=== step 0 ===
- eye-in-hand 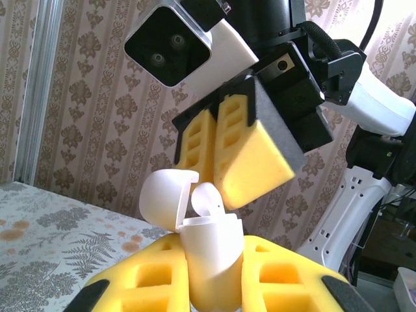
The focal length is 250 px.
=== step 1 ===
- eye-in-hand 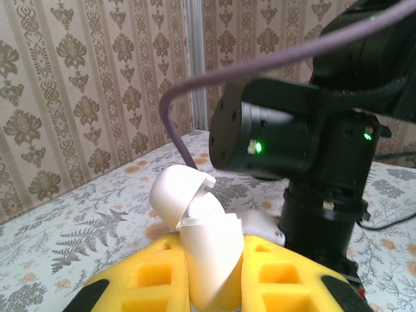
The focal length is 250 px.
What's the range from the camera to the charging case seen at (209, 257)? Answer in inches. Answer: 2.9
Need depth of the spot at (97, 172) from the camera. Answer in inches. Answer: 26.6
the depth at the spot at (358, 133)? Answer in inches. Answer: 6.9
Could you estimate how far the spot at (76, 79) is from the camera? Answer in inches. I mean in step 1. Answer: 22.9
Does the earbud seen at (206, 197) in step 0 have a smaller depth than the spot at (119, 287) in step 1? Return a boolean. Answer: false
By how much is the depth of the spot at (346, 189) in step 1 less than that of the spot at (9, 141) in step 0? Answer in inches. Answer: 20.6
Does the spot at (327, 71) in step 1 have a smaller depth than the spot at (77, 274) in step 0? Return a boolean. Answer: true
